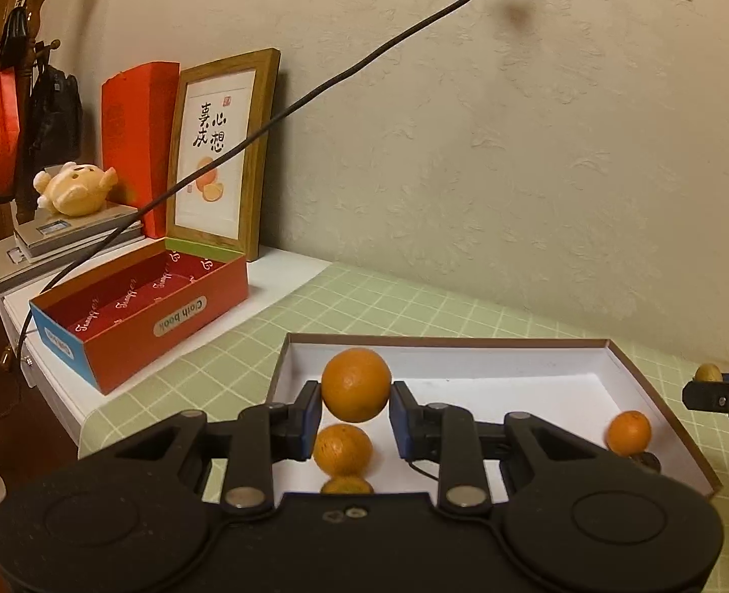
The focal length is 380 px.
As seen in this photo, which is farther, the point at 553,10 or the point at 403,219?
the point at 403,219

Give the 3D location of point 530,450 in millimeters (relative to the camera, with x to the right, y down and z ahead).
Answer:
(38, 35, 75)

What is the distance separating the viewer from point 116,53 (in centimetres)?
70.8

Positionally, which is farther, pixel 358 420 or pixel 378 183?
pixel 378 183

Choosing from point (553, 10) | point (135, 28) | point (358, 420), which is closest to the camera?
point (358, 420)

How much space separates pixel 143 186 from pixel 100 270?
31.4 cm

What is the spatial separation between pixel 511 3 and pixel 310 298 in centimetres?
47.0

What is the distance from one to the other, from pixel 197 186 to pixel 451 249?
45.2cm

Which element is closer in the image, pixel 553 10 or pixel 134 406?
pixel 134 406

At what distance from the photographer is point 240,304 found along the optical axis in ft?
1.494

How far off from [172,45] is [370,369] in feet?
2.813

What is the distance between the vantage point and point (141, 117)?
58.3cm

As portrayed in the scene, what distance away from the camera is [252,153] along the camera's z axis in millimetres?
529

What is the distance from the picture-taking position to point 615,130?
35.2cm

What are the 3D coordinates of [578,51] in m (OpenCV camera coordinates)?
(0.263, -0.301, 0.333)

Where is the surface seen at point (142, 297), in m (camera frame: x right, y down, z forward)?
(-0.307, 0.001, 0.457)

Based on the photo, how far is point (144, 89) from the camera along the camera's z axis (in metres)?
0.557

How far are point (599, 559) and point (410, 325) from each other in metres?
0.387

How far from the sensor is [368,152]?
519 mm

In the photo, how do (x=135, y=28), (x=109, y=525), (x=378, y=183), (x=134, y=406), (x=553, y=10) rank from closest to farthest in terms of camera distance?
(x=109, y=525) < (x=134, y=406) < (x=553, y=10) < (x=378, y=183) < (x=135, y=28)

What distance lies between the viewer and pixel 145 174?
628 millimetres

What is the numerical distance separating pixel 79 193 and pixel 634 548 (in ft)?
2.798

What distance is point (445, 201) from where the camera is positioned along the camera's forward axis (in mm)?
494
